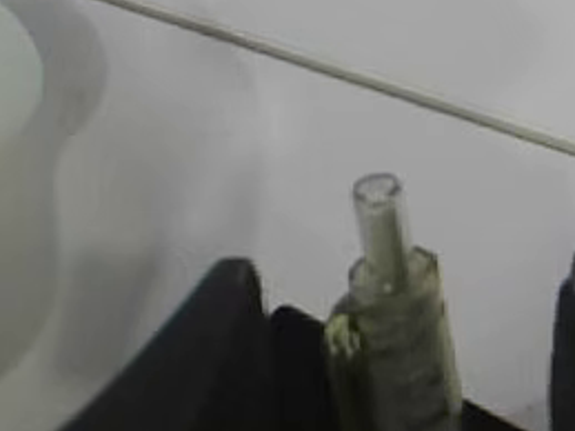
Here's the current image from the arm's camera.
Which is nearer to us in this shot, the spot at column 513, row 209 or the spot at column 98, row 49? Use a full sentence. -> Of the spot at column 513, row 209 and the spot at column 98, row 49, the lower depth value goes to the spot at column 513, row 209.
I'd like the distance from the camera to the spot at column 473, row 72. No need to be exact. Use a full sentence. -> The distance from the camera to the spot at column 473, row 72 comes out to 29 cm.
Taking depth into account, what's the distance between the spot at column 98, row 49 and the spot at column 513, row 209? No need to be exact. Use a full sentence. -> The spot at column 98, row 49 and the spot at column 513, row 209 sit about 13 cm from each other.
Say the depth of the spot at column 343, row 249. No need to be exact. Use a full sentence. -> From where the picture was taken, the spot at column 343, row 249 is about 28 cm away.
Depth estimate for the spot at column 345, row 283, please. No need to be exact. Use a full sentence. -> From the lens, the spot at column 345, row 283 is about 27 cm away.
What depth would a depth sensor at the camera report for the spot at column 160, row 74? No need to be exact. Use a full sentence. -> The spot at column 160, row 74 sits 31 cm from the camera.
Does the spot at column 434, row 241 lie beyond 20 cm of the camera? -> yes
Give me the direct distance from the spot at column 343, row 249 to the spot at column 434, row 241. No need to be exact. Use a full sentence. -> In the real scene, the spot at column 343, row 249 and the spot at column 434, row 241 are separated by 2 cm, point to point.
